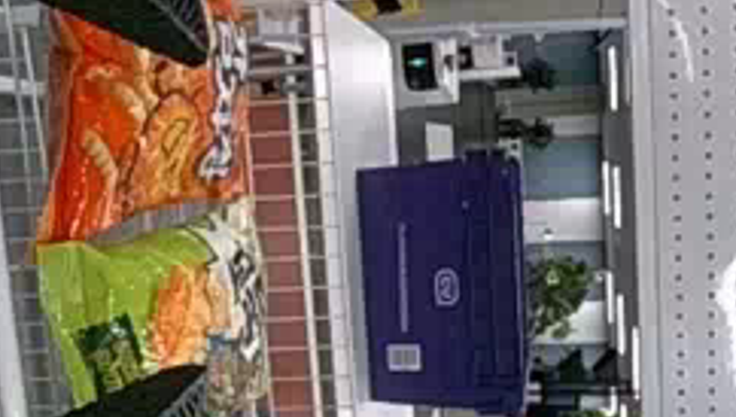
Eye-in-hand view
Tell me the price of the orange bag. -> I can't tell the orange bag's price from this photo.
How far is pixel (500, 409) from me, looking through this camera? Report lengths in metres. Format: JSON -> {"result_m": 1.32}
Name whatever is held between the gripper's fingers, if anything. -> Nothing, the fingers are wide apart
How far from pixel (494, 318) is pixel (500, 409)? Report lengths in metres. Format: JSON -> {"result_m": 0.19}
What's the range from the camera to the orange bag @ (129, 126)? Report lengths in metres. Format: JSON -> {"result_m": 0.36}
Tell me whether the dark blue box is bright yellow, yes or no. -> No, the box is dark blue.
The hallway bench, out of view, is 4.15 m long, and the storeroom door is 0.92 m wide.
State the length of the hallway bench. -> The hallway bench is 4.15 m long.
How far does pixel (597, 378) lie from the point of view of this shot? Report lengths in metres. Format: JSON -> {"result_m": 6.70}
